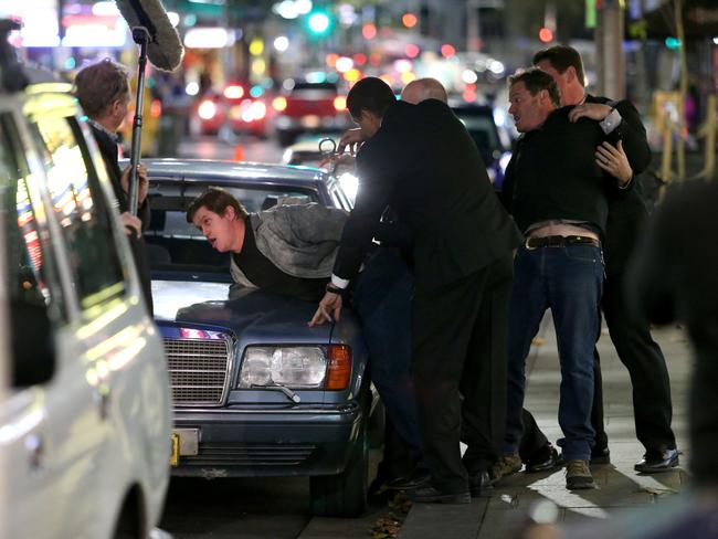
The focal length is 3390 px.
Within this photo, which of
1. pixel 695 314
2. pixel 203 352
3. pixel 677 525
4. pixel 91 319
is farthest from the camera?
pixel 203 352

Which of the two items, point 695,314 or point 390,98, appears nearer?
point 695,314

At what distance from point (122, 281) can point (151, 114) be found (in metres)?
58.0

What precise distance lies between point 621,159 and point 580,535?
9444 mm

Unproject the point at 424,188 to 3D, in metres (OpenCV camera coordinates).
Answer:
(0.29, -0.36, 14.98)

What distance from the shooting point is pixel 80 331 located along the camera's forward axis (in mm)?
8812

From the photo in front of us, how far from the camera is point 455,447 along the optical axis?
15.2 m

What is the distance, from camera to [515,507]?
15.0 m

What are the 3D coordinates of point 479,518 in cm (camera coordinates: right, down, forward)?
(52, 107, 1457)

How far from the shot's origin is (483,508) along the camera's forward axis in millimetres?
15016

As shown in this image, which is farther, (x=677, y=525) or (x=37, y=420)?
(x=37, y=420)

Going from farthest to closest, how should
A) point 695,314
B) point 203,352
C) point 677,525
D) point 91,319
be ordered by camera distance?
point 203,352 > point 91,319 > point 695,314 > point 677,525

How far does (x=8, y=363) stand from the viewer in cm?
686

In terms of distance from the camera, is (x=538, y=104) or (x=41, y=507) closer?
(x=41, y=507)

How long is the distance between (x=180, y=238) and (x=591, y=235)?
284 centimetres

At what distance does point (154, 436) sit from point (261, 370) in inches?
195

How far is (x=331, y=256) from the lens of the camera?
53.8 feet

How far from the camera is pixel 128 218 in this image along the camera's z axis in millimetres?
12437

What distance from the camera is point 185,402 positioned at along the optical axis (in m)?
14.7

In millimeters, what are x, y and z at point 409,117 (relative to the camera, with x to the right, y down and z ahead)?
(223, -675, 15062)

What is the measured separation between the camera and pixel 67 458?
7.89 metres

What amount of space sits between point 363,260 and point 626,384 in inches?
277

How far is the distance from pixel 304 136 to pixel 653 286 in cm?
5503
